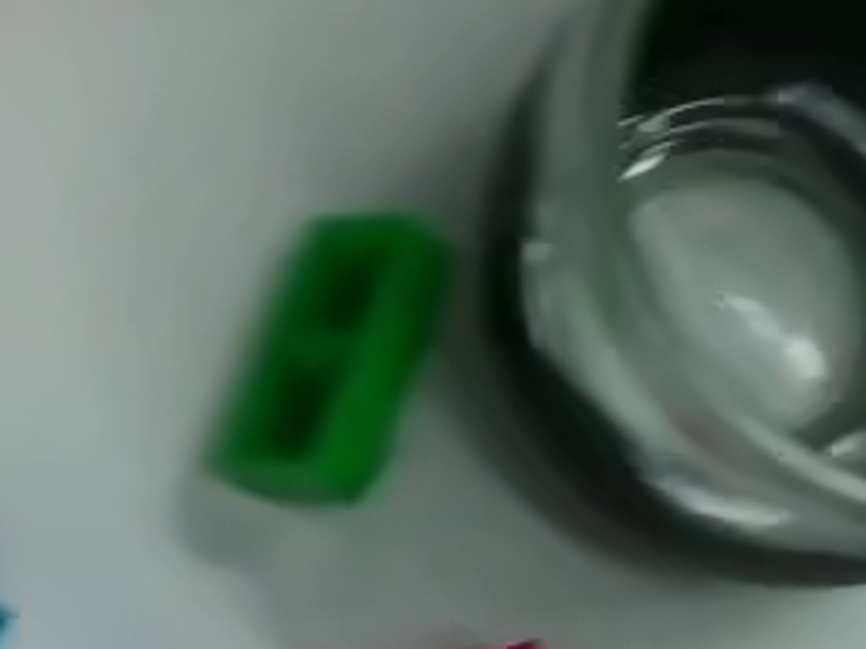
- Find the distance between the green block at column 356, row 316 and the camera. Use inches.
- 8.9 inches or so.
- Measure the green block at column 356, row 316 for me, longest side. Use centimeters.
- It measures roughly 3.4 centimeters.
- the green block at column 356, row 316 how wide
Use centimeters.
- I'd estimate 1.8 centimeters.
